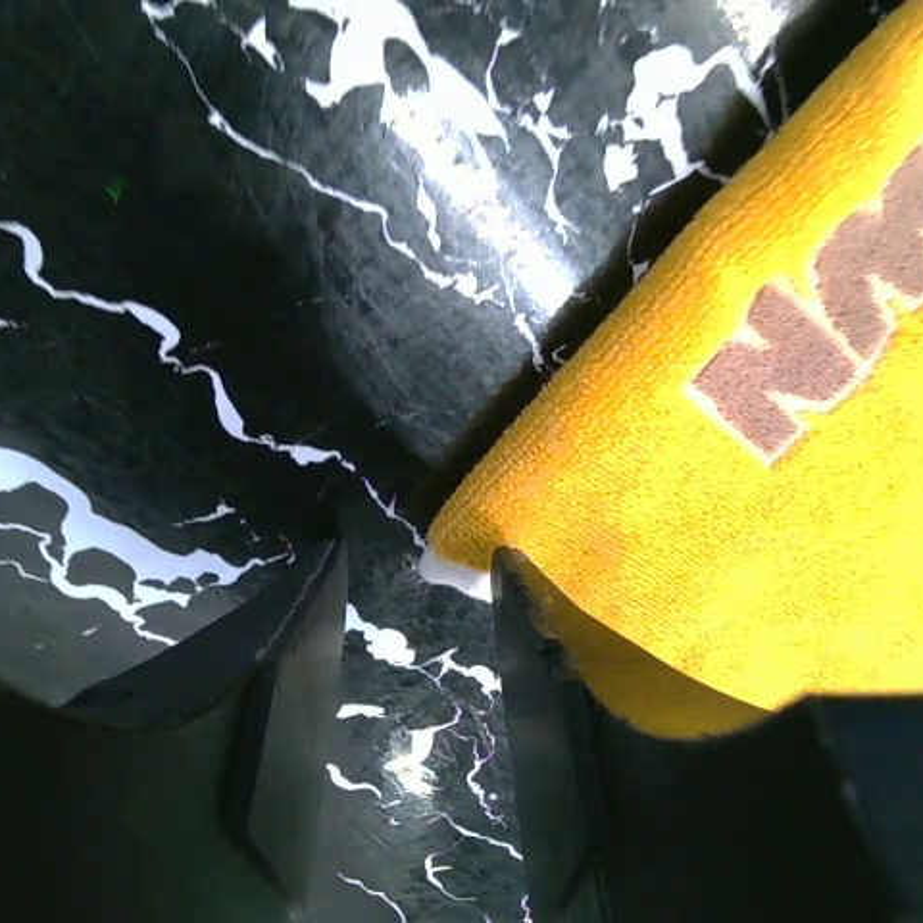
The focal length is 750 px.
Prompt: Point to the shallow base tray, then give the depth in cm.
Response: I can't answer that: there isn't a shallow base tray in the photo.

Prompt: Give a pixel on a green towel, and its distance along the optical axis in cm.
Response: I don't see the green towel anywhere in the frame.

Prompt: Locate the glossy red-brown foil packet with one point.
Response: I'd need a view that shows the glossy red-brown foil packet, and this one doesn't.

